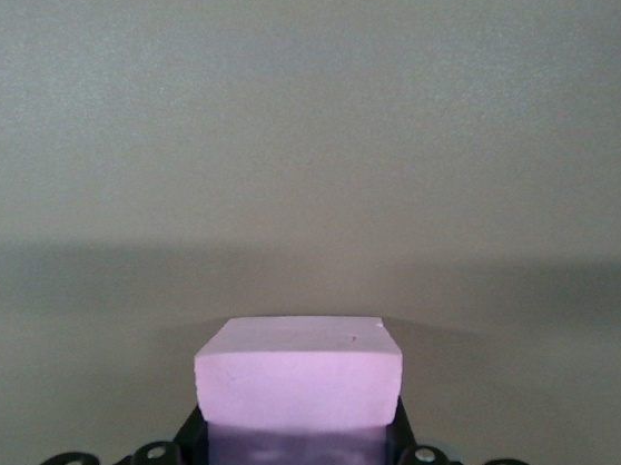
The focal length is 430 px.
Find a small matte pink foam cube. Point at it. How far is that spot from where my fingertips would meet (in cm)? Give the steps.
Where the fingertips would meet: at (302, 427), depth ≈ 16.4 cm
Small matte pink foam cube: at (270, 373), depth ≈ 12.2 cm
Ahead = object depth - fingertip depth = 12.2 - 16.4 = -4.2 cm
Right of the fingertips ≈ -0.6 cm
Down from the fingertips ≈ -3.1 cm
Distance = √(ahead² + right² + down²) = √((-4.2)² + (-0.6)² + (-3.1)²) = 5.3 cm
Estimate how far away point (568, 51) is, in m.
0.166
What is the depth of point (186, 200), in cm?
17.8
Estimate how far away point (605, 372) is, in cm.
19.0
